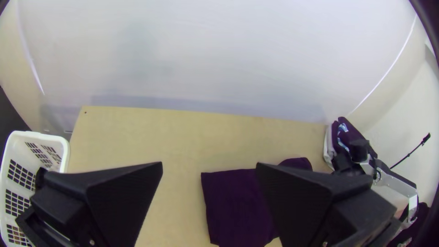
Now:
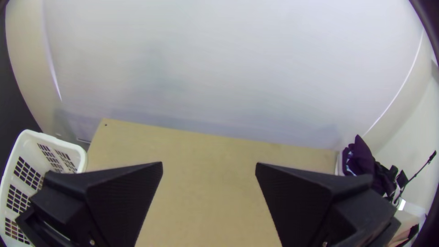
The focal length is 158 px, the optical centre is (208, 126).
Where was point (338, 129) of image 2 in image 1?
[326, 103]
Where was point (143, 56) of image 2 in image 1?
[117, 39]
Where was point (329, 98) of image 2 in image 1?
[314, 70]
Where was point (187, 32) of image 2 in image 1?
[159, 9]
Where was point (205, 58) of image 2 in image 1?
[179, 34]
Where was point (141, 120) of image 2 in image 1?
[122, 104]
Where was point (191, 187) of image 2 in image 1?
[171, 167]
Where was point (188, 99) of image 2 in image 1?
[165, 77]
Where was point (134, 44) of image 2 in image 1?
[107, 28]
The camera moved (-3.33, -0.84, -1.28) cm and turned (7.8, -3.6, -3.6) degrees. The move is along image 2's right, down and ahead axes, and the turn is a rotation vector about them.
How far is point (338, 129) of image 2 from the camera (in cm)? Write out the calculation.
Match in image 1: (326, 103)
Lens distortion: too large to triangulate
Estimated depth ≈ 65.5 cm
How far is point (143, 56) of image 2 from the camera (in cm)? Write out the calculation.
Match in image 1: (117, 39)
Lens distortion: too large to triangulate
Estimated depth ≈ 42.0 cm
